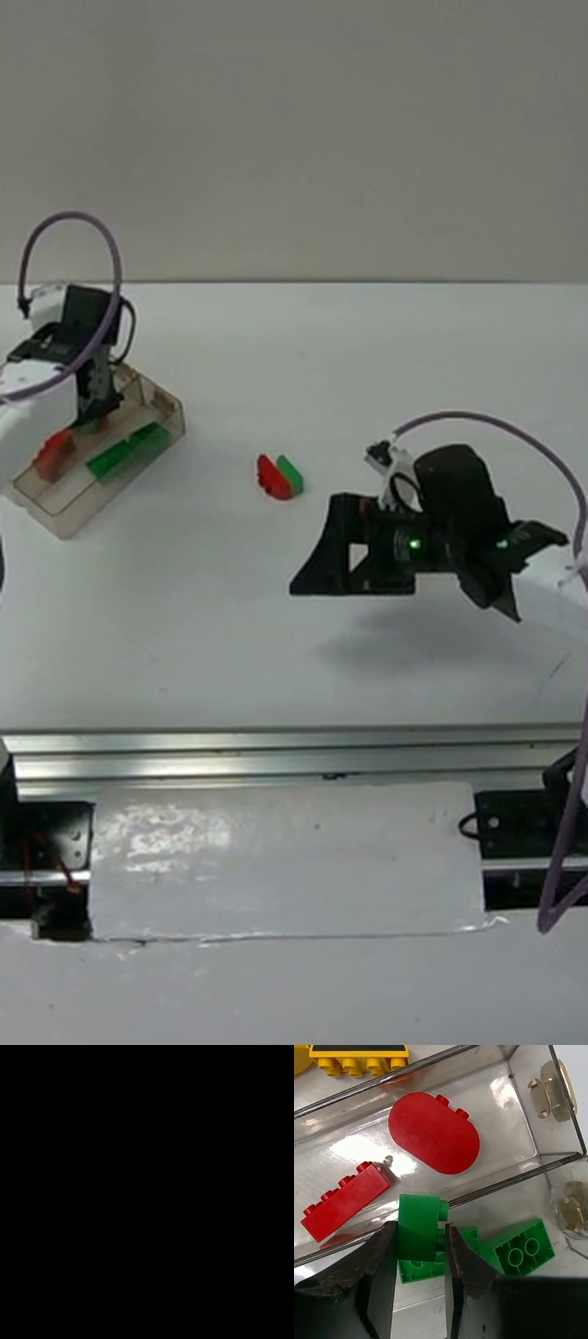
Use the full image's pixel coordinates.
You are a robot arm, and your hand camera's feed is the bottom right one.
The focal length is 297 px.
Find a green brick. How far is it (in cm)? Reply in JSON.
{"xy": [420, 1226], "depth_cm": 14.2}
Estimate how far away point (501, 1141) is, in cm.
22.6
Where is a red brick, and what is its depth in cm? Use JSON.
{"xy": [346, 1211], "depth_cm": 19.7}
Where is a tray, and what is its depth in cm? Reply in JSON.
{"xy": [297, 1177], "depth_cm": 22.8}
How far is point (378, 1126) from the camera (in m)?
0.224
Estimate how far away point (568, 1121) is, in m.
0.167
